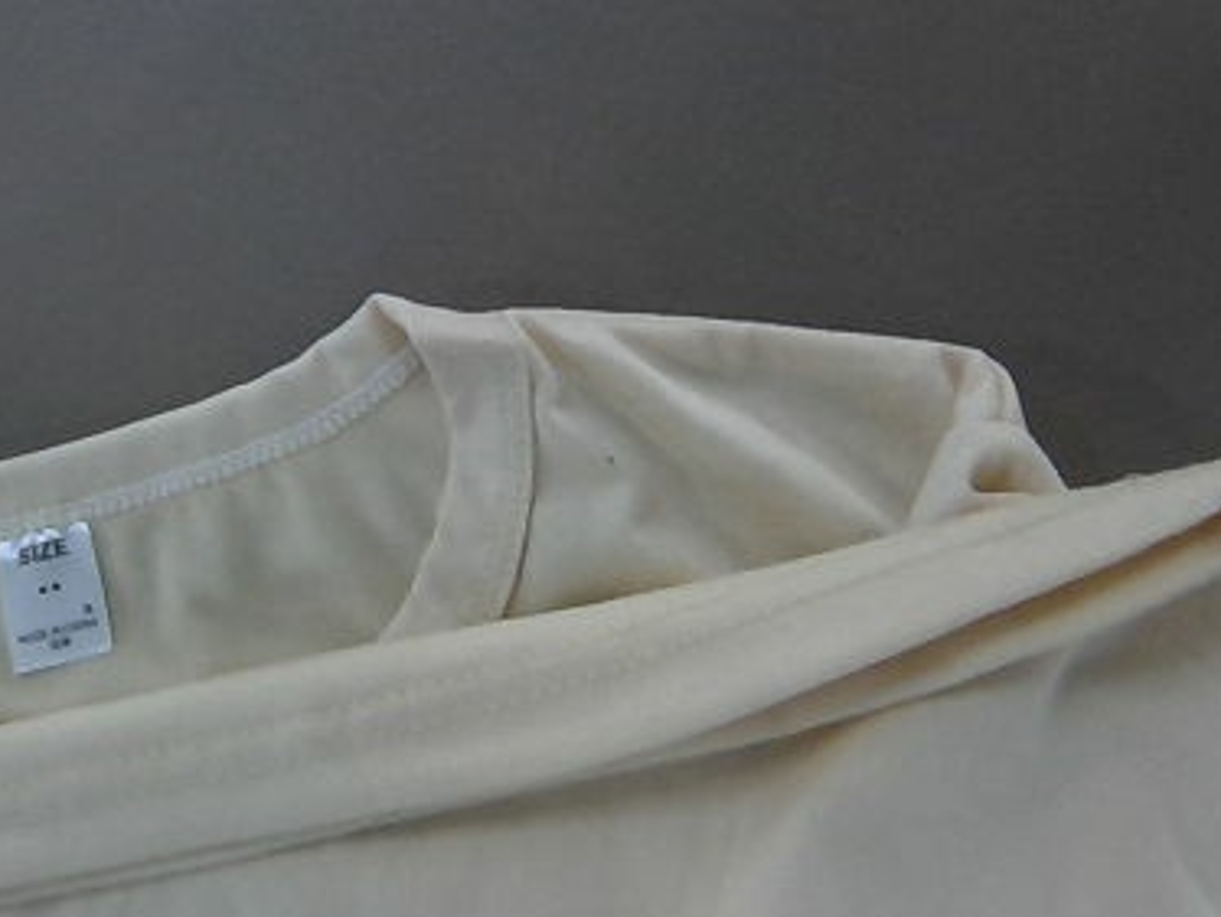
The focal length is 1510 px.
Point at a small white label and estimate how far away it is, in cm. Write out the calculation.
Location: (53, 602)
Edges: (39, 533), (64, 661)
Span in pixels = sqrt((64 - 39)^2 + (661 - 533)^2) = 130 px
True span: about 2.6 cm
Distance = focal length * true span / span in pixels = 1510 * 2.6 / 130 = 30.2 cm
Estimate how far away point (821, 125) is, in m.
0.288
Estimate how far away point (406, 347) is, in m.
0.294
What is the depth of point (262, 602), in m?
0.293
